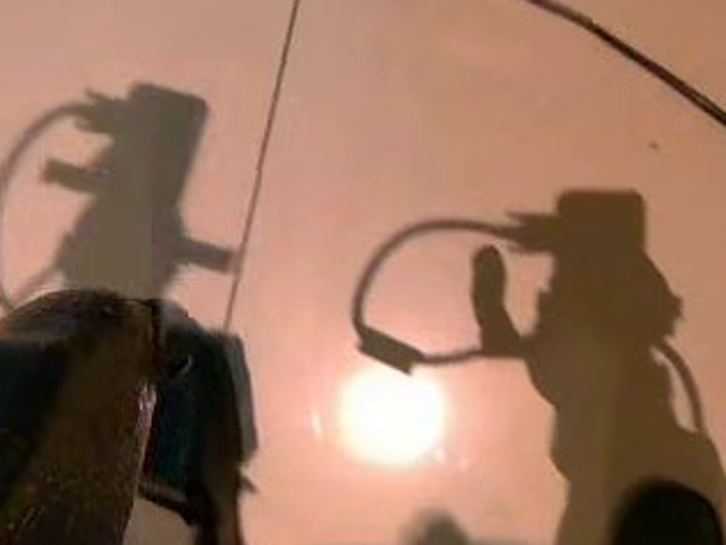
**the depth at the spot at x=559, y=215? (in metres) Just the number.**
0.62

**Would the spot at x=256, y=194 be more than 1.4 m from the camera in this shot? Answer yes or no.**
No.

**Report the depth value at the spot at x=405, y=534. (in metres) Just the number.**
0.61

**I'd like the distance from the camera to the spot at x=313, y=440. (in metres) Just the number.**
0.62

**How far back from the lens is the spot at x=182, y=5? (in metres) Just the number.**
0.65

